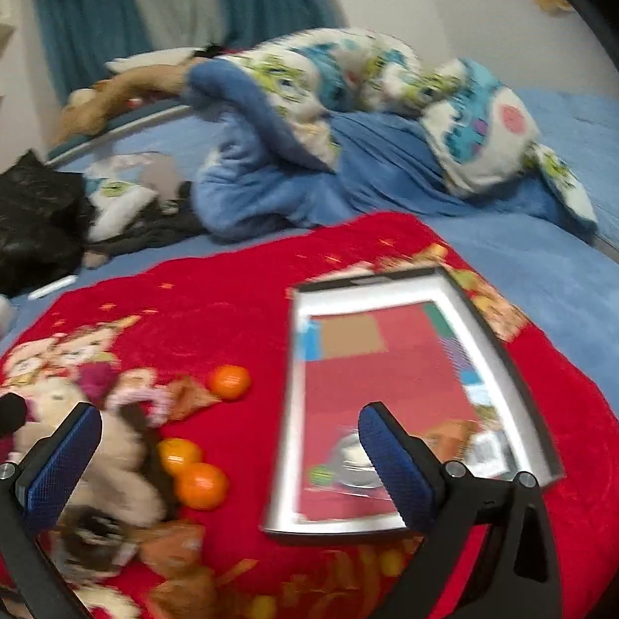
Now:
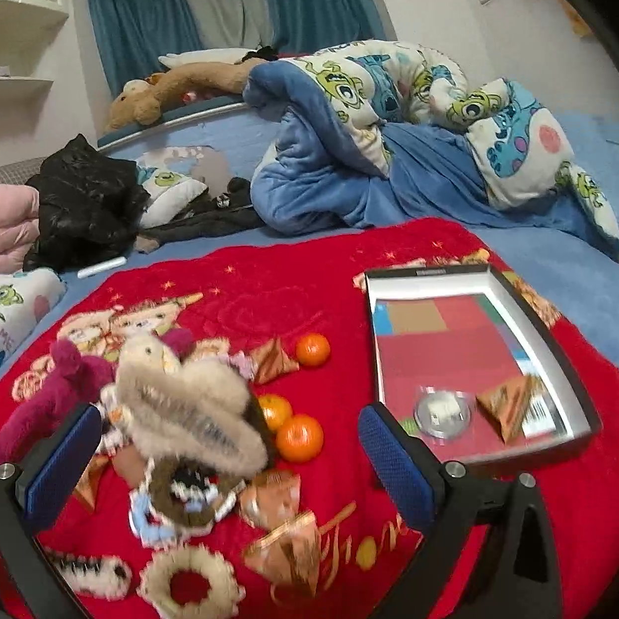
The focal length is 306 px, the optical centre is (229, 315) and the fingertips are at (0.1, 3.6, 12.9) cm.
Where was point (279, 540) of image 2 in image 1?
[164, 594]
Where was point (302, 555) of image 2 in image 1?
[188, 610]
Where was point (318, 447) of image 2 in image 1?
[220, 497]
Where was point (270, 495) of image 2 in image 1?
[160, 547]
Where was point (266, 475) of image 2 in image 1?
[164, 525]
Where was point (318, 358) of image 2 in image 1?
[237, 390]
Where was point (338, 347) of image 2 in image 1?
[260, 375]
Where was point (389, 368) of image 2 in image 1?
[312, 401]
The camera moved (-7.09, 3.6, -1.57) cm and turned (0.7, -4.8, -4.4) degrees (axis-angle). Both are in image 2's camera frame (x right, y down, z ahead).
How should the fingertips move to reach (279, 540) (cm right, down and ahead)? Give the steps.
Same point in image 1: (164, 594)
Lens distortion: too large to triangulate
Depth ≈ 14.5 cm
Right of the camera ≈ 3.0 cm
Down from the camera ≈ 13.5 cm
From the fingertips = (right, down, depth) − fingertips = (3.0, 13.5, 14.5) − (0.1, 3.6, 12.9) = (2.9, 9.9, 1.6) cm
If I closed now, would that point be between the fingertips? no
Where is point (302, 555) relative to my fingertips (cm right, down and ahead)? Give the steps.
Same point in image 1: (188, 610)
Lens distortion: too large to triangulate
Depth ≈ 13.1 cm
Right of the camera ≈ 4.2 cm
Down from the camera ≈ 13.7 cm
From the fingertips = (right, down, depth) − fingertips = (4.2, 13.7, 13.1) − (0.1, 3.6, 12.9) = (4.1, 10.1, 0.2) cm
If I closed now, would that point be between the fingertips? no
